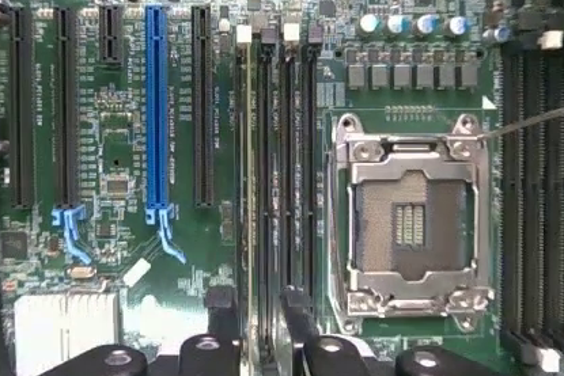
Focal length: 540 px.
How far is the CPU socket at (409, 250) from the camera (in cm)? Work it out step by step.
Actual size ≈ 8.4 cm
Edge pixels: (408, 135), (411, 317)
Size in the image = √((411 − 408)² + (317 − 135)²) = 182 px
Depth = focal length × actual size / size in the image = 540 × 8.4 / 182 = 24.9 cm
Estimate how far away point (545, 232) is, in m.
0.250
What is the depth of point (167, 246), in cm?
23.1
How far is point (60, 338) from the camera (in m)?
0.237
